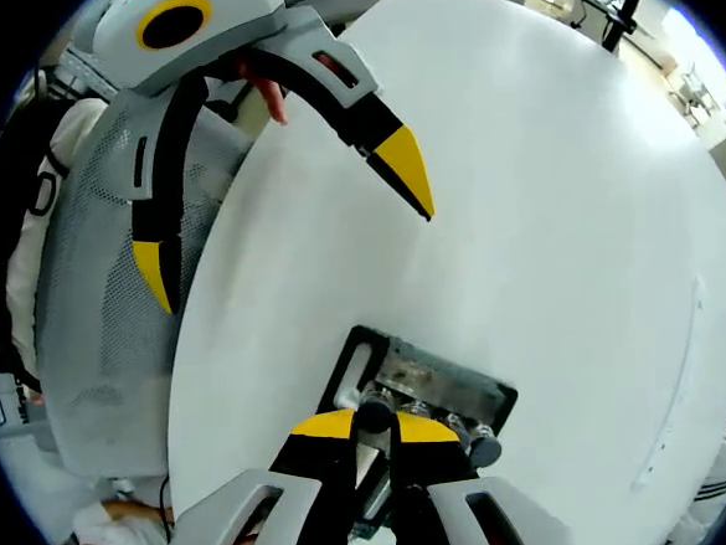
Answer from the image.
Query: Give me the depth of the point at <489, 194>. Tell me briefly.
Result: About 18.9 centimetres from the camera.
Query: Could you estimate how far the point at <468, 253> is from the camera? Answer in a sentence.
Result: The camera is 18.5 centimetres from the point at <468, 253>.
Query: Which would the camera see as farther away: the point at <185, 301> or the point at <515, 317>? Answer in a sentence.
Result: My answer is the point at <185, 301>.
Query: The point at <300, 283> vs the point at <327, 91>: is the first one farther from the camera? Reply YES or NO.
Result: YES
